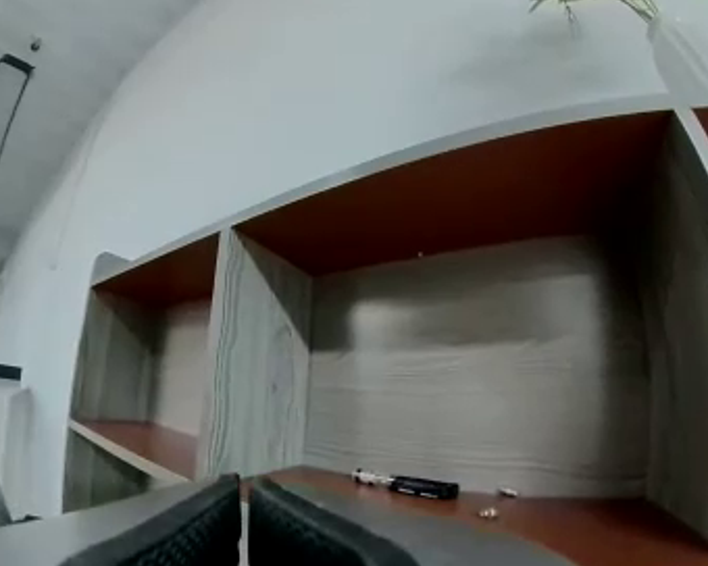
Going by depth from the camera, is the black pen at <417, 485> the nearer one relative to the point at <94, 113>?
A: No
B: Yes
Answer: B
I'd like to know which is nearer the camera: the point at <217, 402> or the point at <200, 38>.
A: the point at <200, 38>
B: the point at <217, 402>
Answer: B
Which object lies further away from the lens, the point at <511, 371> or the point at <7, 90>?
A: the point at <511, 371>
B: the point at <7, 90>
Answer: B
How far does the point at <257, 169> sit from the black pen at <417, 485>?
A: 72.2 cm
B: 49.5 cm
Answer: B
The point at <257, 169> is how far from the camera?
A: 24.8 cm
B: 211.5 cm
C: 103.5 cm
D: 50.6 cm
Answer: D
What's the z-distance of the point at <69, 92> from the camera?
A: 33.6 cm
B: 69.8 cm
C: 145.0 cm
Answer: C
